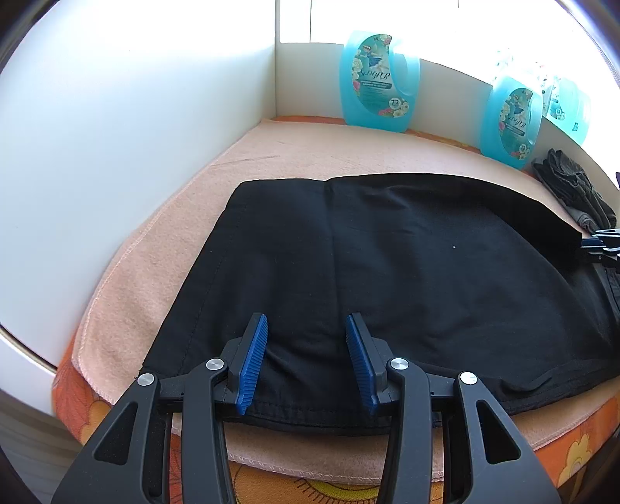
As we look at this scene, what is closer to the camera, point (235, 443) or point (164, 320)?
point (235, 443)

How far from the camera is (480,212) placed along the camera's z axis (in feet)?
0.591

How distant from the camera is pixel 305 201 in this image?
19.0cm

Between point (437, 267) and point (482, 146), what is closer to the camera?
point (437, 267)

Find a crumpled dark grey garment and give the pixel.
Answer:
(574, 186)

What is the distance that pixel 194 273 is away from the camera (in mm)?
141

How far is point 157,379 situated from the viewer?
0.062 meters

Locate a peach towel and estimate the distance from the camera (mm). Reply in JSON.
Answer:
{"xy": [163, 248], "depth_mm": 163}

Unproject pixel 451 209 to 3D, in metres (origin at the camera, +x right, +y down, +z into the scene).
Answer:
(0.132, -0.045, 0.184)

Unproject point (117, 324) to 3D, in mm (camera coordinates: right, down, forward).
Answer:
(-123, 43, 115)

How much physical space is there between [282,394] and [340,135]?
0.367 m

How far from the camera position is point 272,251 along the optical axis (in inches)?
6.03

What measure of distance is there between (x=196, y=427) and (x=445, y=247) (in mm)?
178

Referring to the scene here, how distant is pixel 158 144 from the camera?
187mm

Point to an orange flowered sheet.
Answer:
(271, 485)

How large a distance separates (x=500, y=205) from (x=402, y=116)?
0.307m

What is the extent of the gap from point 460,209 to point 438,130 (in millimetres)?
392

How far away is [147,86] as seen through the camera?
0.465 feet

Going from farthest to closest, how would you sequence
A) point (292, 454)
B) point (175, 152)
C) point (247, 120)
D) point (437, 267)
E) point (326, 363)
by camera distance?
1. point (247, 120)
2. point (175, 152)
3. point (437, 267)
4. point (326, 363)
5. point (292, 454)

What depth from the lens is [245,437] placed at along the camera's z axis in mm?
80
